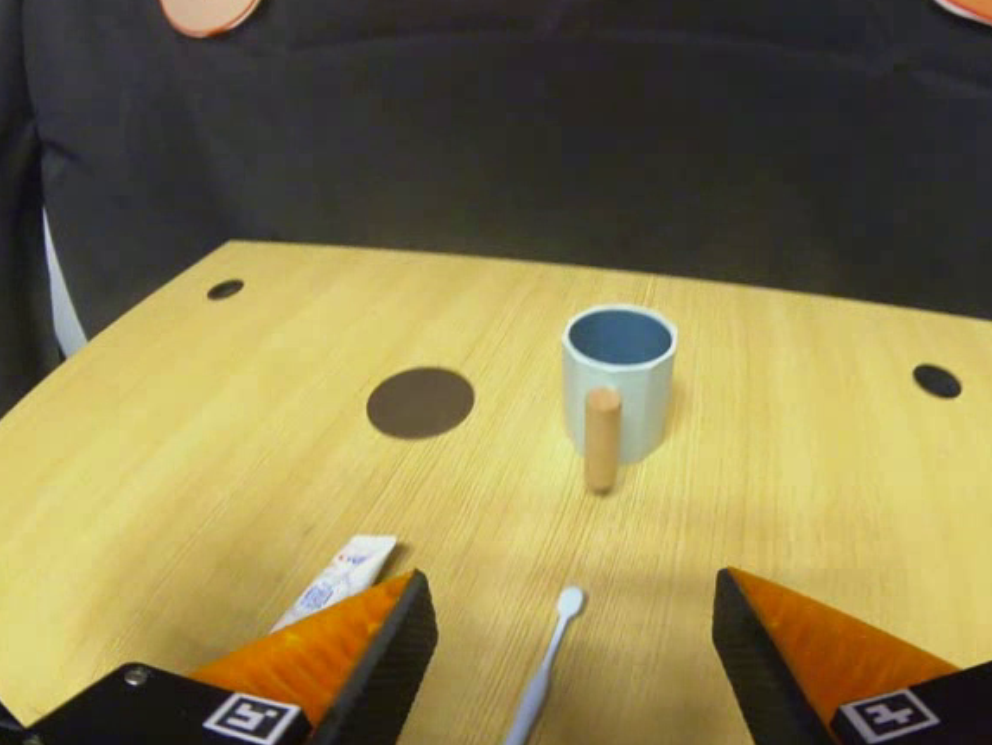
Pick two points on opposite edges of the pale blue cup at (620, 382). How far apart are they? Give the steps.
Actual size ≈ 6.7 cm
Edges: (565, 374), (669, 389)
Apparent size = √((669 − 565)² + (389 − 374)²) = 105 px
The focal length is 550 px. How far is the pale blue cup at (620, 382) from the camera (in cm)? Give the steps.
Depth = focal length × actual size ÷ apparent size = 550 × 6.7 ÷ 105 = 35.1 cm
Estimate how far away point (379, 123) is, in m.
0.56
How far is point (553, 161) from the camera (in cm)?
54.5
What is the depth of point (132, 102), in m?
0.59
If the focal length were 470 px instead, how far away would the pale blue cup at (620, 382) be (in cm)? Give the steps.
Depth = focal length × actual size ÷ apparent size = 470 × 6.7 ÷ 105 = 30.0 cm
